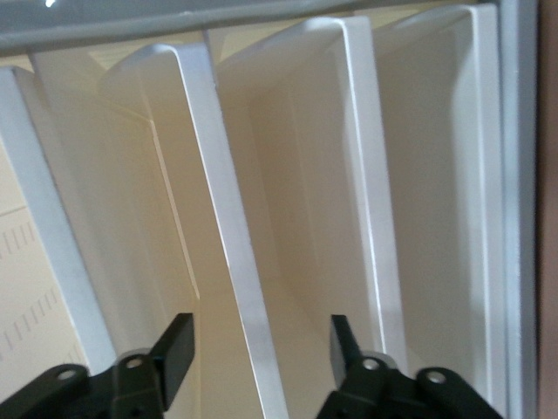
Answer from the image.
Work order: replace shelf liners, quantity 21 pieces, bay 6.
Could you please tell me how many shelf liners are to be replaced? 21 pieces
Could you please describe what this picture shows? Two black gripper fingers are in front of a row of empty, pale compartments with white dividers inside a grey frame.
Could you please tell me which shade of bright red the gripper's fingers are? The gripper's fingers are black, not red.
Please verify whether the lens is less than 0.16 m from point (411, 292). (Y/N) N
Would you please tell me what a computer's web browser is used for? A web browser is used to open and view websites.
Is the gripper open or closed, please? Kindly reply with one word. Open
